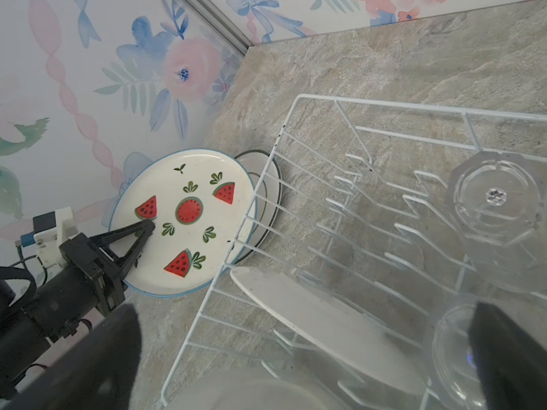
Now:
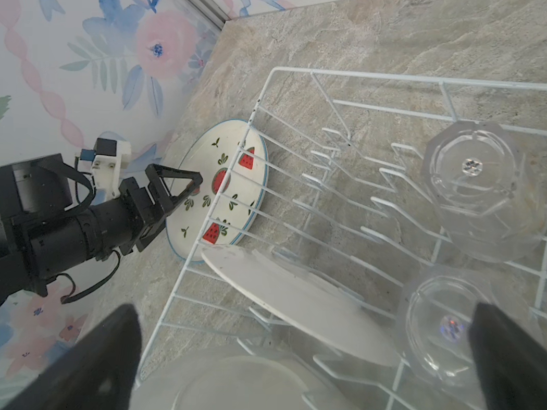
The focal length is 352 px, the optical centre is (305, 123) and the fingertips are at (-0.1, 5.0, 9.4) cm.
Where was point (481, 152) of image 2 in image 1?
[504, 182]
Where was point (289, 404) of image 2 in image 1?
out of view
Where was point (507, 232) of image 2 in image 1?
[532, 262]
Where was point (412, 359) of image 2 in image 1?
[439, 388]
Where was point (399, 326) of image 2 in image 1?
[424, 354]
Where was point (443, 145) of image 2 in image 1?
[466, 174]
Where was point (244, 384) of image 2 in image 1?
[269, 406]
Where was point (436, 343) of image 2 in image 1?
[463, 373]
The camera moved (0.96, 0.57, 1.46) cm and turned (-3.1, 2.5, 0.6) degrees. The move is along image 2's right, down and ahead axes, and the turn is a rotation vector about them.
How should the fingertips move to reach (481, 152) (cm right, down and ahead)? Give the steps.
Match in image 1: (504, 182)
Lens distortion: small
Corrected for the turn = (504, 182) rotated by (3.1, -2.5, -0.6) degrees = (483, 160)
Disparity in y = 160 − 152 = 8 px, too small to triangulate
Depth ≈ 24.2 cm
Right of the camera = (x − centre x) × depth / focal length = (481 − 305) × 24.2 / 352 = 12.1 cm
Down from the camera = (y − centre y) × depth / focal length = (152 − 123) × 24.2 / 352 = 2.0 cm
Offset = (right, down, depth) − fingertips = (12.1, 2.0, 24.2) − (-0.1, 5.0, 9.4) = (12.2, -3.0, 14.8) cm
Between the fingers? no
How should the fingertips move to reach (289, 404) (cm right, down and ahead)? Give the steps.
Match in image 1: out of view, so can't triangulate
Depth ≈ 27.8 cm
Right of the camera ≈ -1.2 cm
Down from the camera ≈ 20.8 cm
Offset = (right, down, depth) − fingertips = (-1.2, 20.8, 27.8) − (-0.1, 5.0, 9.4) = (-1.1, 15.8, 18.4) cm
Between the fingers? no
